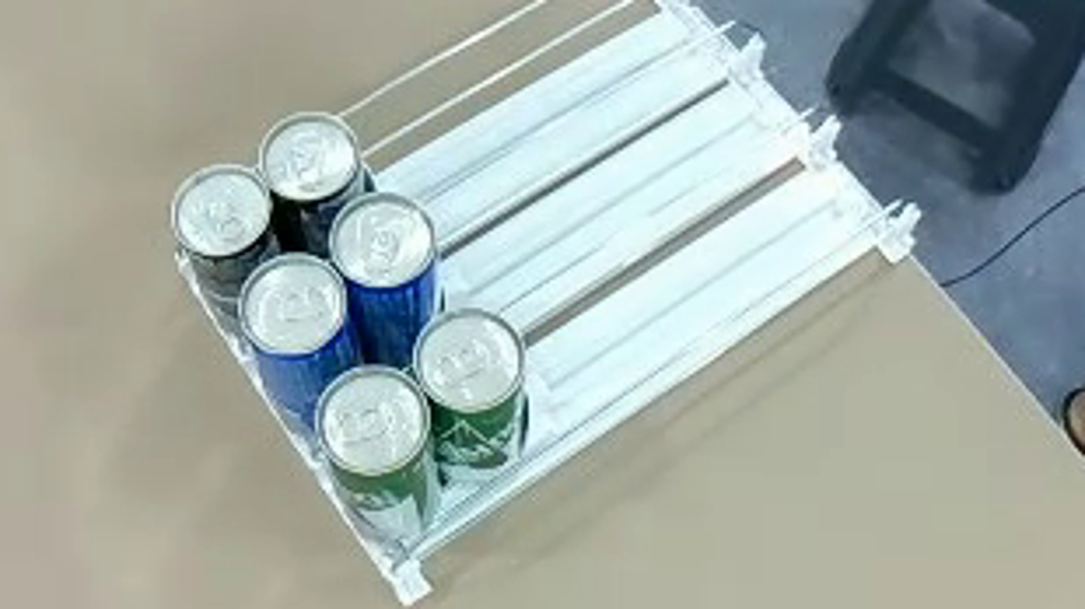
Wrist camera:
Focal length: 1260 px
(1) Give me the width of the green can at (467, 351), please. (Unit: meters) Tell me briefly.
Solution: Edge to edge, the green can at (467, 351) spans 0.045 m.
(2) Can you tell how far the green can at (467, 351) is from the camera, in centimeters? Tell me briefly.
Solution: The camera is separated from the green can at (467, 351) by 57.7 cm.
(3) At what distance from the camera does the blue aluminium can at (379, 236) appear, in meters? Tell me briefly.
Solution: The depth of the blue aluminium can at (379, 236) is 0.597 m.
